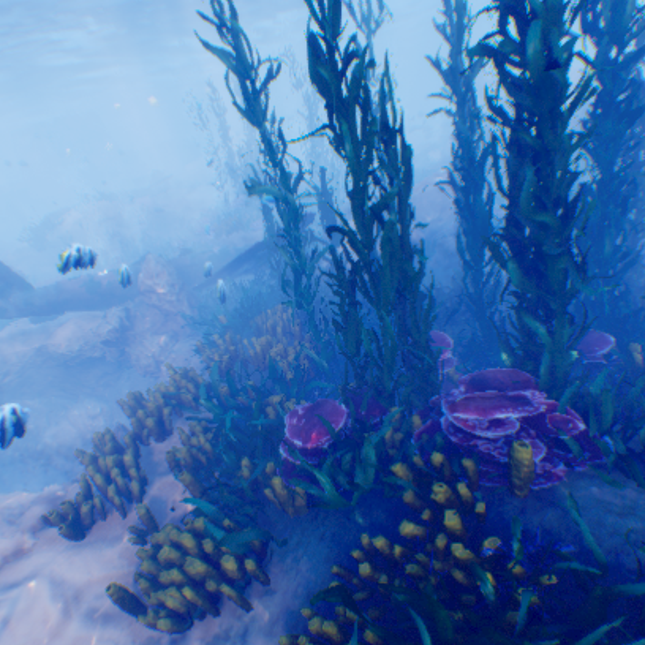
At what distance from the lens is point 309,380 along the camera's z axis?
938 centimetres

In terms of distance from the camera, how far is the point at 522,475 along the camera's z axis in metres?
5.18

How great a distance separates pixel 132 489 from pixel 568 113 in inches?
291

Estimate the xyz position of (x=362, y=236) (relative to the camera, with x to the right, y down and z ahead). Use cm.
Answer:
(46, -99, 607)

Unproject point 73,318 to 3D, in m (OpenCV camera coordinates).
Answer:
(-8.59, -0.08, 17.12)

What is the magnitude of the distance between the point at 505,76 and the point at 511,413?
3.48m

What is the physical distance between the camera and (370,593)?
5029 millimetres

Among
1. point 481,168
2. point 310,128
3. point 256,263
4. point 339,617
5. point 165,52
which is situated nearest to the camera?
point 339,617

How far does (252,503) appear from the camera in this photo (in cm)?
670

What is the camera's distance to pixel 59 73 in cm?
4052

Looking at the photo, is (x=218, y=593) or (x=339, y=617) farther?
(x=218, y=593)

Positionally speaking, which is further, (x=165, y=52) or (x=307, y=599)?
(x=165, y=52)

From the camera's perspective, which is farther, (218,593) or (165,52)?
(165,52)

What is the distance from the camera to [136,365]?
15293mm

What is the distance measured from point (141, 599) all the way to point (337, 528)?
271cm

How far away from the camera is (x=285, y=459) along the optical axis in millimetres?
6843

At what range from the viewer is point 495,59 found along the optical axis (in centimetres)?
538

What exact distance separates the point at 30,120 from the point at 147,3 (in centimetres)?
4477

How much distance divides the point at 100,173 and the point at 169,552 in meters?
56.2

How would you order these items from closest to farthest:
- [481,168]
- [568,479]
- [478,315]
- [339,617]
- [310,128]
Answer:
[339,617] < [568,479] < [481,168] < [478,315] < [310,128]

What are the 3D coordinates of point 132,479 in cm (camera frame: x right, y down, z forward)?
(-307, 255, 786)

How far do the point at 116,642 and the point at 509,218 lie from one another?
7.11 meters

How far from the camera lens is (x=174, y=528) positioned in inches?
242
